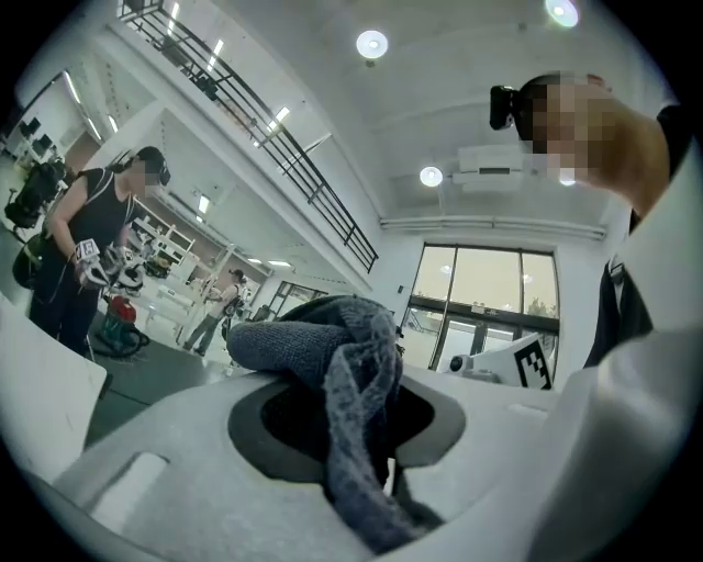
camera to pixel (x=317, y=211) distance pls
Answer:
~3118 millimeters
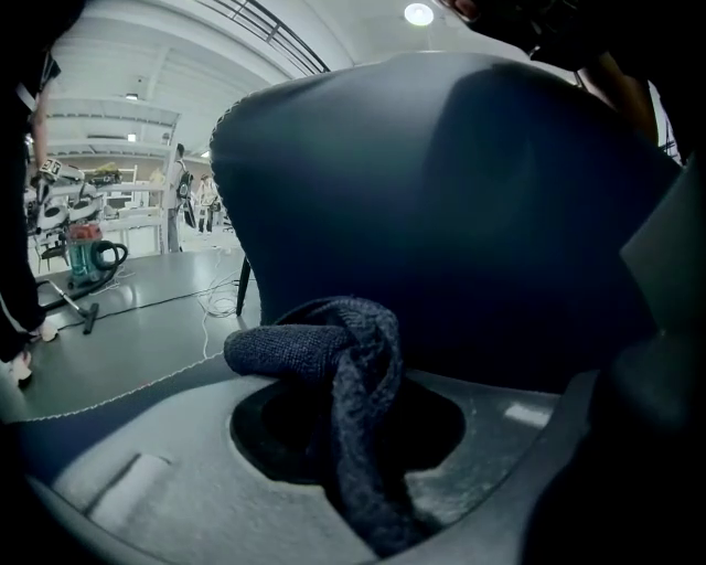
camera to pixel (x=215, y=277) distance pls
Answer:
~1135 millimeters
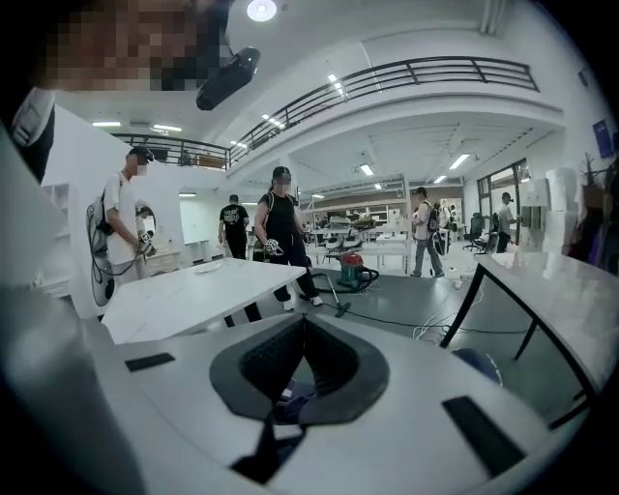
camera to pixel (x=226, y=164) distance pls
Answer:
~4300 millimeters
